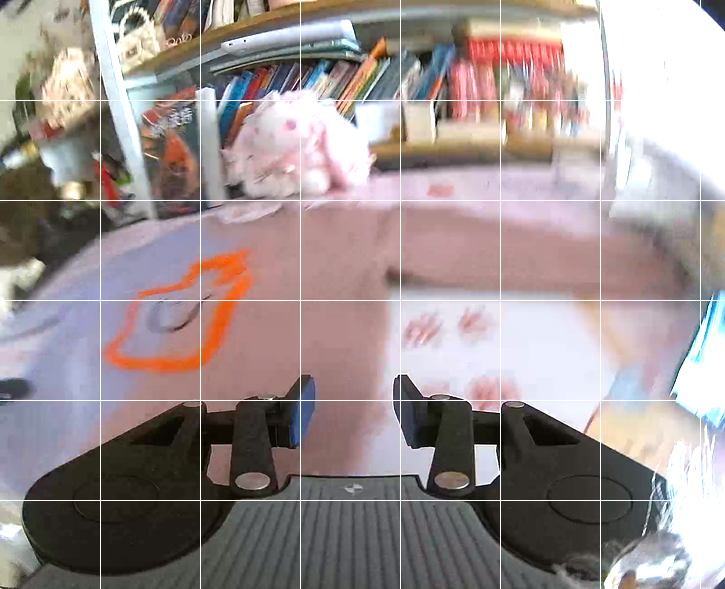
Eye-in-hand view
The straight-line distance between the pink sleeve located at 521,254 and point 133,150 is 27.6 inches.
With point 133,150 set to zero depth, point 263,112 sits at -3.2 inches.
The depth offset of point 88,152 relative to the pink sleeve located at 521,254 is 18.8 inches.
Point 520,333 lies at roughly 8.3 inches from the camera.
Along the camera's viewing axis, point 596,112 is 17.5 inches out.
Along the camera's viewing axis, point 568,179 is 16.7 inches out.
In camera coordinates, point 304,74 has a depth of 20.3 inches.
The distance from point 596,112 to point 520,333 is 22.7 inches.
